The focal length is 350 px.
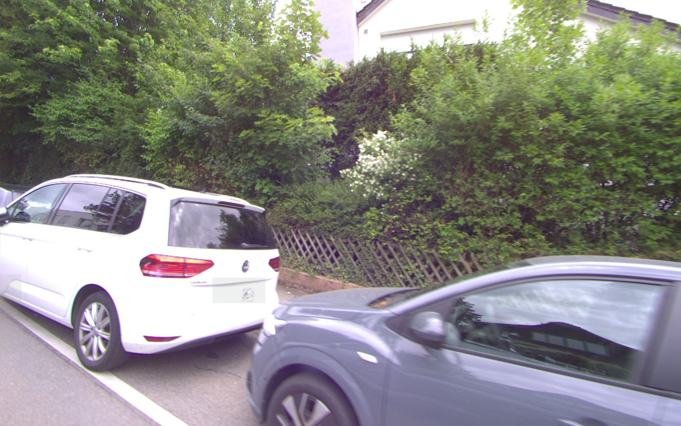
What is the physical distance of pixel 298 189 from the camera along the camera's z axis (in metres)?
6.93

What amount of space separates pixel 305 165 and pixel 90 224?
481cm

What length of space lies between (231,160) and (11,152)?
1462cm

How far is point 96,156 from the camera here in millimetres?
10951

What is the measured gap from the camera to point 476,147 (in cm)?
486

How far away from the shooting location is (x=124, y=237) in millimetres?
2847

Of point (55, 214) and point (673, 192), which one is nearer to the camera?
point (55, 214)

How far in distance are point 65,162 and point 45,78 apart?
279 cm

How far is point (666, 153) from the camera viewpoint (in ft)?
13.5

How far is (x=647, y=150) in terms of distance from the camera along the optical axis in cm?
394

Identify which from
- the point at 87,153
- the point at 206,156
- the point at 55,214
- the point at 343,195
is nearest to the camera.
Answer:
the point at 55,214

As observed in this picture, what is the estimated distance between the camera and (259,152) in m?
7.20

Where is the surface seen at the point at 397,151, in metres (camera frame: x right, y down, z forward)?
(0.92, -1.13, 5.78)

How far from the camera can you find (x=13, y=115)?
13.2 metres

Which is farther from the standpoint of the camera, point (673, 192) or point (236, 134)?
point (236, 134)

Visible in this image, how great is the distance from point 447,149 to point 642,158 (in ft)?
7.33

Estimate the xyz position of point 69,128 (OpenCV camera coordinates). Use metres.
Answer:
(-8.09, -2.69, 10.39)

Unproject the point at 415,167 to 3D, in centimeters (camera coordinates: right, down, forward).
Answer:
(115, -83, 547)

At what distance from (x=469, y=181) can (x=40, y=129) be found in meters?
15.2

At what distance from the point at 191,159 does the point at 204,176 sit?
0.55 metres

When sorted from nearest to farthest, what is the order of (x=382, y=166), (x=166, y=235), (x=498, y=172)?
1. (x=166, y=235)
2. (x=498, y=172)
3. (x=382, y=166)

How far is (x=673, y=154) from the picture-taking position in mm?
3805

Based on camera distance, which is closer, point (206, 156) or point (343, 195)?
point (343, 195)
